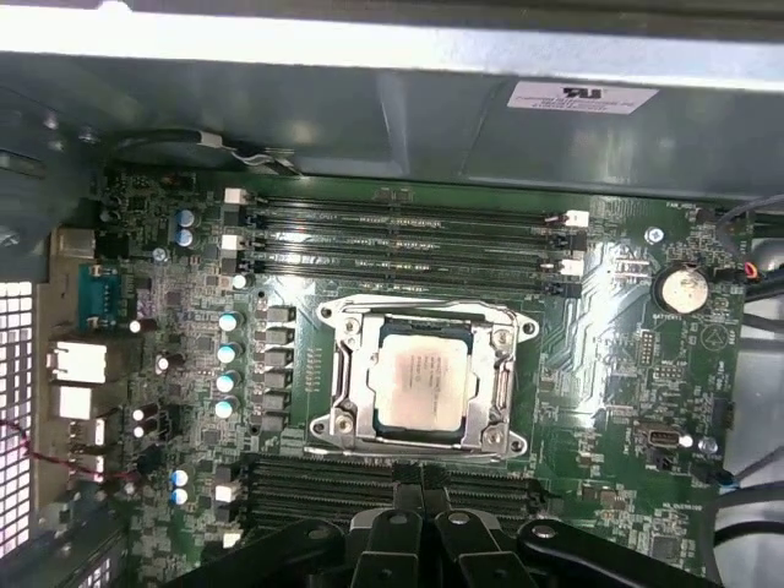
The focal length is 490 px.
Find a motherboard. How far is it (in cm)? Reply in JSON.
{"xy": [341, 330], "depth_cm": 22.8}
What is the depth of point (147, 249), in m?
0.24
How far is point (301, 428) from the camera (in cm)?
23.8
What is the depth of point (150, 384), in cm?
24.1
